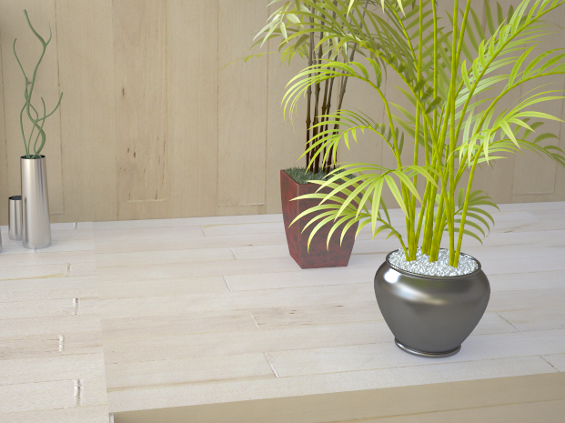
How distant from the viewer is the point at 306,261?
2393 mm

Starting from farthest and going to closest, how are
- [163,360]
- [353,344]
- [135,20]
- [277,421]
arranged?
[135,20] > [353,344] > [163,360] > [277,421]

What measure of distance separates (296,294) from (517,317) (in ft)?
1.87

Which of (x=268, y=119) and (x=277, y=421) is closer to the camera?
(x=277, y=421)

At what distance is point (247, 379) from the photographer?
5.62ft

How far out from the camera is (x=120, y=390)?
5.41 ft

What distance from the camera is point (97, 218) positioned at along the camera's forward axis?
2.83 m

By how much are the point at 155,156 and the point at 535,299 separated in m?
1.35

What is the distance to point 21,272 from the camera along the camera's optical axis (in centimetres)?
230

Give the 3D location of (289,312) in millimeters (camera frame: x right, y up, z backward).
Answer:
(18, -258, -2078)

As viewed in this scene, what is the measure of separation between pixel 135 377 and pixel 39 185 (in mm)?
983

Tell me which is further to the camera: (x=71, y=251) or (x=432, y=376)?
(x=71, y=251)

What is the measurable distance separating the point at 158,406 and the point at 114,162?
1.36 meters

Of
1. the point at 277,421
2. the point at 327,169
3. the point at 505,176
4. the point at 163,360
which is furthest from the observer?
the point at 505,176

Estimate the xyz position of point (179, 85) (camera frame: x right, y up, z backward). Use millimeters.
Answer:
(-358, 441, -2776)

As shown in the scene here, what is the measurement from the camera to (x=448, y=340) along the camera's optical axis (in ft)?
5.90

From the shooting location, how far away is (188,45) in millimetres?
2750

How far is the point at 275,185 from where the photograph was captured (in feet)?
9.72

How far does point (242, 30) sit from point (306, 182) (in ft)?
2.45

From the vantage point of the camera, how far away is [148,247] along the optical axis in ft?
8.39

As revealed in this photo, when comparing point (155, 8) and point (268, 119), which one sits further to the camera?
point (268, 119)

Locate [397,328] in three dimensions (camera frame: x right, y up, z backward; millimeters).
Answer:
(254, -261, -1823)

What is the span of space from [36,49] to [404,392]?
1680mm
